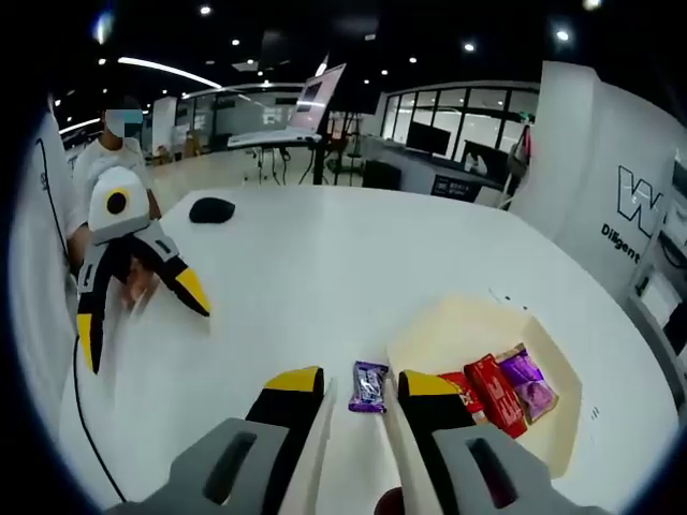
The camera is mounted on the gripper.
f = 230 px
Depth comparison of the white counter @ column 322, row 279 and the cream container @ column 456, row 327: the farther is the white counter.
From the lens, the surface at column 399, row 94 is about 471.4cm away.
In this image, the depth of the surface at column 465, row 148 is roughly 307.8cm.
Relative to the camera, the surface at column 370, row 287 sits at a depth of 26.5cm.
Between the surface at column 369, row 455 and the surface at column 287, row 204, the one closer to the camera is the surface at column 369, row 455.
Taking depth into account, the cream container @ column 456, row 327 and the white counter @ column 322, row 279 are 16.0cm apart.
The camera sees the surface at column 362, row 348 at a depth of 19.2cm.
